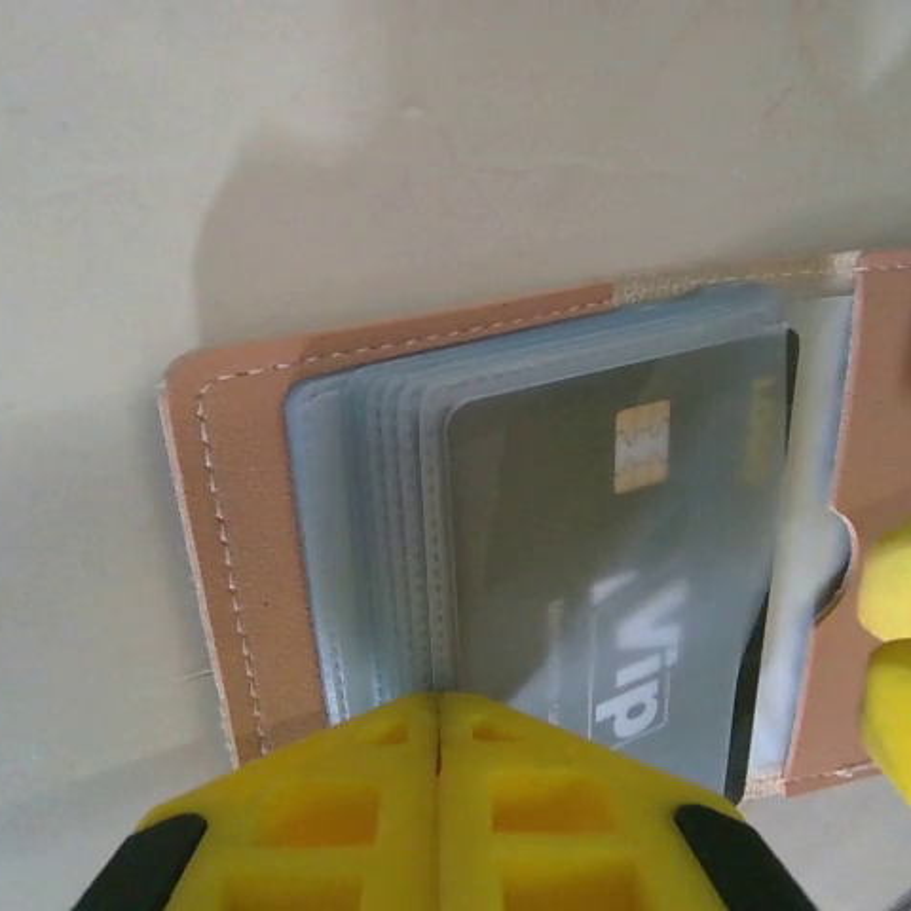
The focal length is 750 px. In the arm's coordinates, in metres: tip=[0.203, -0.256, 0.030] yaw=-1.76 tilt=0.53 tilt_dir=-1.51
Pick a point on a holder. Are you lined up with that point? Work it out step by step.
Holder: at (247, 551)
Where the gripper would land: (391, 676)
Gap right in the image ≈ -0.018 m
Gap up in the image ≈ 0.026 m
Image right, in the arm's axes = (cos(yaw), sin(yaw)) = (cos(-1.76), sin(-1.76)) = (-0.188, -0.982)
Image up, in the arm's axes = (-sin(yaw), cos(yaw)) = (0.982, -0.188)
Move = gap right × image right + gap up × image up = -0.018 × (-0.188, -0.982) + 0.026 × (0.982, -0.188) = (0.029, 0.013) m
Target = tip + move = (0.203, -0.256) + (0.029, 0.013) = (0.232, -0.243) m
Distance to move = √(0.029² + 0.013²) = 0.032 m
Lined up (within 0.02 m)? 0.032 ≥ 0.02, so no
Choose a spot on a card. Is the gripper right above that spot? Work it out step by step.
Card: at (617, 551)
Where the gripper would land: (391, 676)
Gap right in the image ≈ 0.024 m
Gap up in the image ≈ 0.021 m
Image right, in the arm's axes = (cos(yaw), sin(yaw)) = (cos(-1.76), sin(-1.76)) = (-0.188, -0.982)
Image up, in the arm's axes = (-sin(yaw), cos(yaw)) = (0.982, -0.188)
Move = gap right × image right + gap up × image up = 0.024 × (-0.188, -0.982) + 0.021 × (0.982, -0.188) = (0.016, -0.028) m
Target = tip + move = (0.203, -0.256) + (0.016, -0.028) = (0.219, -0.284) m
Distance to move = √(0.016² + (-0.028)²) = 0.032 m
Lined up (within 0.02 m)? 0.032 ≥ 0.02, so no
